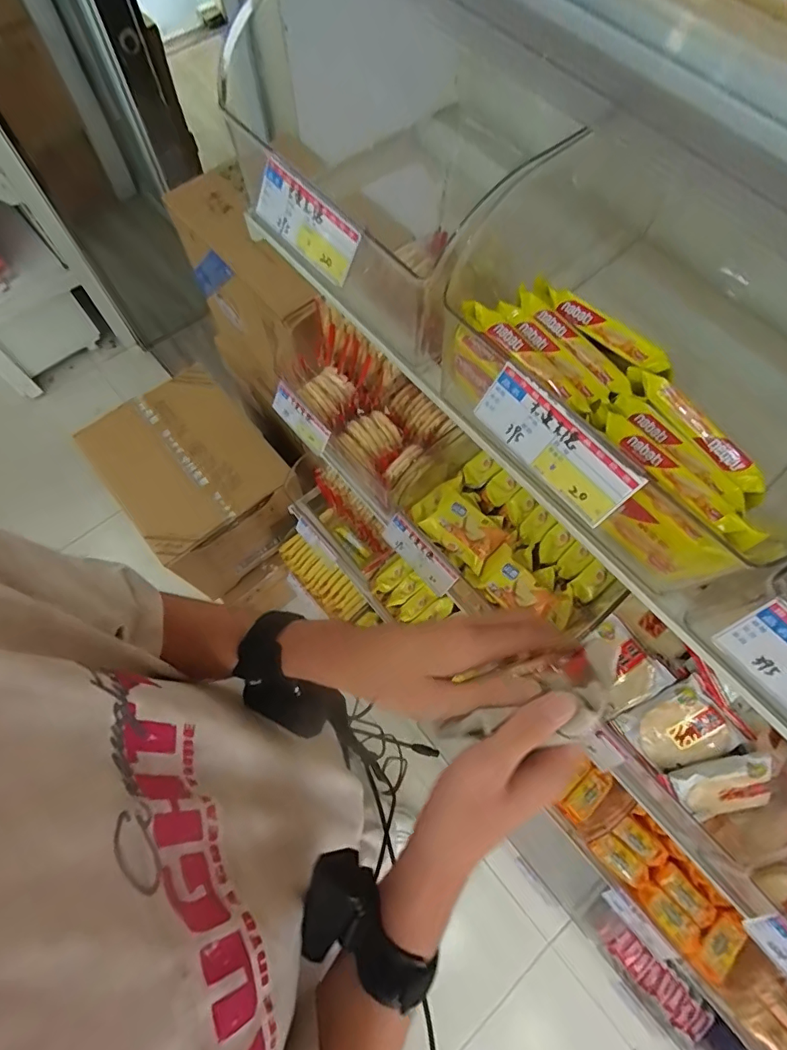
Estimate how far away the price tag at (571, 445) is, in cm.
30.0
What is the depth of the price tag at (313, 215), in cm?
36.5
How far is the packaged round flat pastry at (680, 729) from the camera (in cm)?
49.6
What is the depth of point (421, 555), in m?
0.589
